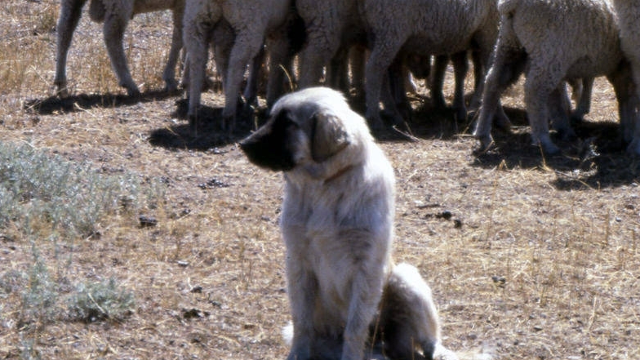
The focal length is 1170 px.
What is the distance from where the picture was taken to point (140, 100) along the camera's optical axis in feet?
37.9

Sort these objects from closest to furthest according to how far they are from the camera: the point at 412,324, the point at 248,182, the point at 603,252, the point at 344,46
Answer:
the point at 412,324
the point at 603,252
the point at 248,182
the point at 344,46

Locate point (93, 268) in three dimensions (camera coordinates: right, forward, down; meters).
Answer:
(-1.39, 7.20, 0.54)

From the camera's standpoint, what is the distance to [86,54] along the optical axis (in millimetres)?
13030

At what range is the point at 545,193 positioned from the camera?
9.13 metres

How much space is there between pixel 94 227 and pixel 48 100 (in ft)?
12.5

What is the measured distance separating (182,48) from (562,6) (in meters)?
4.39

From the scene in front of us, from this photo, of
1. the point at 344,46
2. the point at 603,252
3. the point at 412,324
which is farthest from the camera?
the point at 344,46

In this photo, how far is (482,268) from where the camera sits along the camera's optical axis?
7488mm

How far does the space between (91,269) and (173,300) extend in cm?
71

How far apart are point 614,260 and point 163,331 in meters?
3.07

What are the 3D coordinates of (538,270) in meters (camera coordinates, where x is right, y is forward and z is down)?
(1.38, 7.41, 0.57)

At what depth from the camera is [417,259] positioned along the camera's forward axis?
7.64 m

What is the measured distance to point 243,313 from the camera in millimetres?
6659

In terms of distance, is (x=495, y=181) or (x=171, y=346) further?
(x=495, y=181)

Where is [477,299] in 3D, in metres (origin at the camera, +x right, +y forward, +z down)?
(0.94, 7.00, 0.71)

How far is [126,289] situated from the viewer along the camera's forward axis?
22.1 ft

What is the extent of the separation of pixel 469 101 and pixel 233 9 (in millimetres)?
2818

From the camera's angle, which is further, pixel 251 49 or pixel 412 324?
pixel 251 49

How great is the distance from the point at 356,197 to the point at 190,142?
4971mm

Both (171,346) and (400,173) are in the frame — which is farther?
(400,173)

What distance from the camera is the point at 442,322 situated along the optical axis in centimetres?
668

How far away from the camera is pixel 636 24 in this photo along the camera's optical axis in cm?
971
